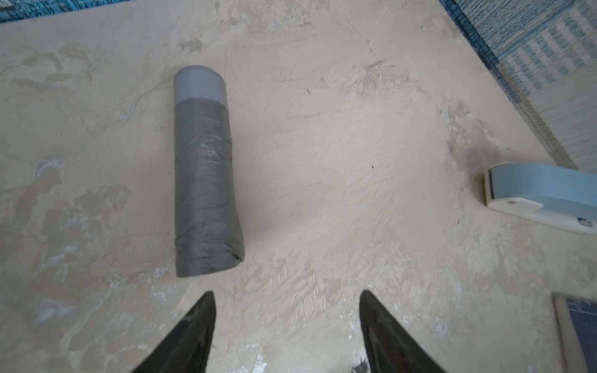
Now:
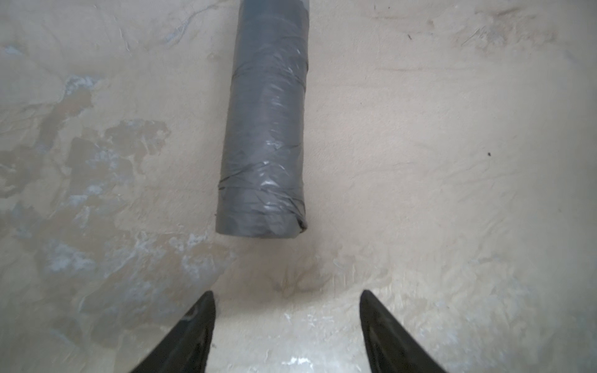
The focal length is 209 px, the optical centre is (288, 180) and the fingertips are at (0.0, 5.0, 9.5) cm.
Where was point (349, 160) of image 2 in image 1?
[274, 189]
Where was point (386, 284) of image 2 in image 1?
[310, 274]
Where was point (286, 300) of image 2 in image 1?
[236, 302]
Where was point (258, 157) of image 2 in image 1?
[199, 219]
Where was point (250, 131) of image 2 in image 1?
[191, 202]
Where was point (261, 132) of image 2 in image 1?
[199, 201]
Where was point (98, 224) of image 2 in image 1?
[76, 276]
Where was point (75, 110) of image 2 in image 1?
[46, 187]
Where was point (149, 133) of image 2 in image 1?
[113, 195]
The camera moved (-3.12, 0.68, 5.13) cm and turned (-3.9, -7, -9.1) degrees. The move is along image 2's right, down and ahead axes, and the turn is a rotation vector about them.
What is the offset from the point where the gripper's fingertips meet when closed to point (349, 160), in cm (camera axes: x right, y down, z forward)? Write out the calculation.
In image 1: (274, 189)
Lens distortion: small
With the camera's turn undone = (274, 189) rotated by (3.9, 7, 9.1) degrees = (299, 175)
Parallax in x = 299 − 349 = -50 px
Pixels from centre = 299 − 288 = 11 px
Depth = (focal length × move right − pixels from centre × move ahead) ÷ parallax = (209 × (-3.12) − 11 × 5.13) ÷ (-50) = (-652.08 − 56.43) ÷ (-50) = -708.51 ÷ (-50) = 14.2 cm
Right of the camera = (x − centre x) × depth ÷ focal length = (349 − 288) × 14.2 ÷ 209 = 4.1 cm
Down from the camera = (y − centre y) × depth ÷ focal length = (160 − 180) × 14.2 ÷ 209 = -1.4 cm
Offset = (right, down, depth) − fingertips = (4.1, -1.4, 14.2) − (0.0, 5.0, 9.5) = (4.1, -6.4, 4.7) cm
Would closing now pinch that exact spot? no
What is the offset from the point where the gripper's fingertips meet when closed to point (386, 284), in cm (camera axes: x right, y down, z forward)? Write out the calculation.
In image 1: (310, 274)
Lens distortion: small
With the camera's turn undone = (310, 274) rotated by (3.9, 7, 9.1) degrees = (321, 263)
Parallax in x = 321 − 386 = -65 px
Pixels from centre = 321 − 288 = 33 px
Depth = (focal length × move right − pixels from centre × move ahead) ÷ parallax = (209 × (-3.12) − 33 × 5.13) ÷ (-65) = (-652.08 − 169.29) ÷ (-65) = -821.37 ÷ (-65) = 12.6 cm
Right of the camera ≈ 5.9 cm
Down from the camera ≈ 5.9 cm
Offset = (right, down, depth) − fingertips = (5.9, 5.9, 12.6) − (0.0, 5.0, 9.5) = (5.9, 0.9, 3.1) cm
Would closing now pinch that exact spot? no
